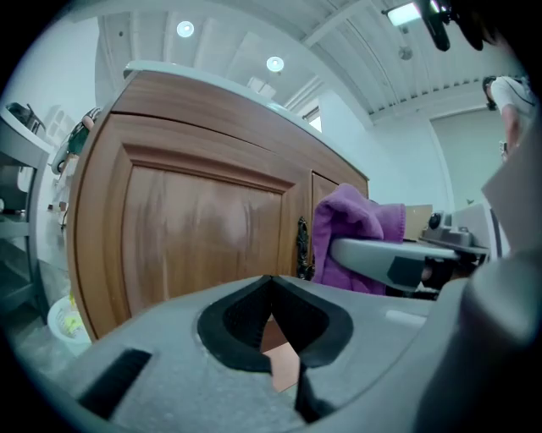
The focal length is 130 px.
How far off is the door handles seen at 301,247 from whoever took this picture?
A: 67.8 inches
B: 31.3 inches
C: 6.6 inches
D: 14.4 inches
-> C
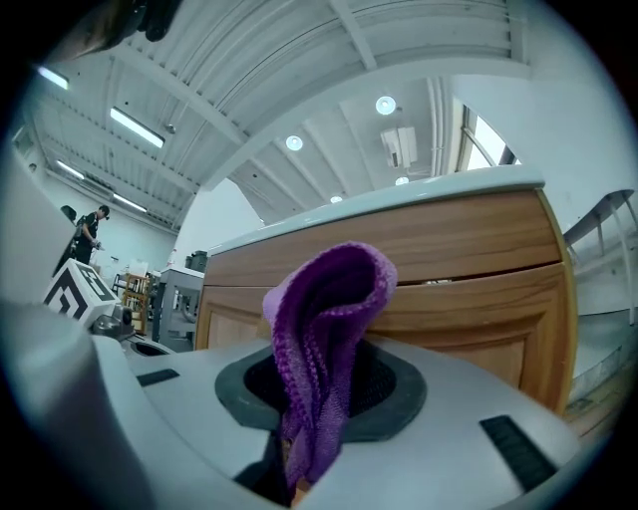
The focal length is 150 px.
How far off is the spot at pixel 186,199 from whoever took this picture?
A: 113.9 inches
B: 69.4 inches
C: 42.2 inches
-> A
